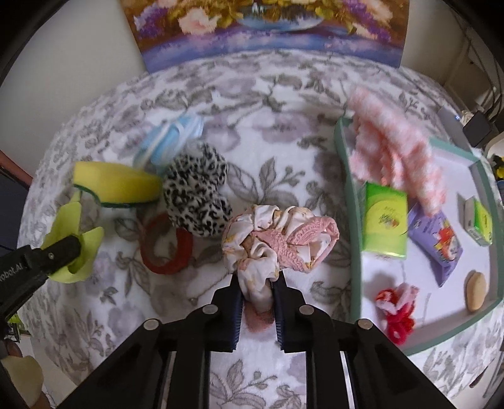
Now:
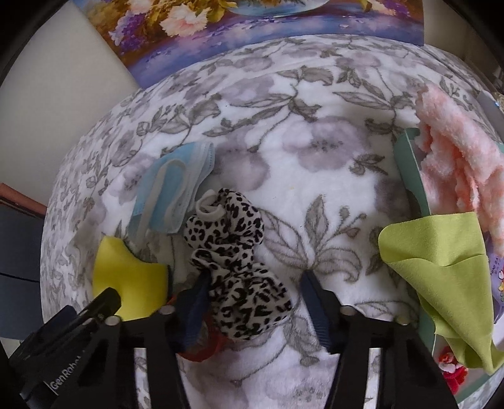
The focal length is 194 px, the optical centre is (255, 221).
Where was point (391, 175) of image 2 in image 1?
[329, 150]
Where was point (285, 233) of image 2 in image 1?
[244, 179]
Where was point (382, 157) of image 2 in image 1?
[325, 139]
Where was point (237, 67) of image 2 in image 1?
[232, 68]
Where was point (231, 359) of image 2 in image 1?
[191, 276]
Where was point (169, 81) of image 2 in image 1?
[174, 70]
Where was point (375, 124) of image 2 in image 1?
[325, 118]
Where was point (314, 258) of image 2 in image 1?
[263, 196]
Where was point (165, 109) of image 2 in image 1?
[168, 92]
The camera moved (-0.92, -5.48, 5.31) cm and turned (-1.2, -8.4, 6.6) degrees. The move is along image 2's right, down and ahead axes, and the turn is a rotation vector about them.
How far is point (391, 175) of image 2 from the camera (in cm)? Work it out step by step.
Same point in image 1: (329, 150)
Lens distortion: too large to triangulate
Estimated depth ≈ 12.3 cm
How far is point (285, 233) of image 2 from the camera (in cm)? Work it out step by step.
Same point in image 1: (244, 179)
Lens distortion: small
With the camera's turn undone = (244, 179) rotated by (1.2, 8.4, -6.6) degrees = (267, 175)
Shift in y = 175 − 233 = -58 px
Pixels from centre = 175 − 221 = -46 px
Depth = (focal length × move down − pixels from centre × move ahead) ÷ shift = (194 × (-5.48) − (-46) × 5.31) ÷ (-58) = (-1063.12 − (-244.26)) ÷ (-58) = -818.86 ÷ (-58) = 14.1 cm
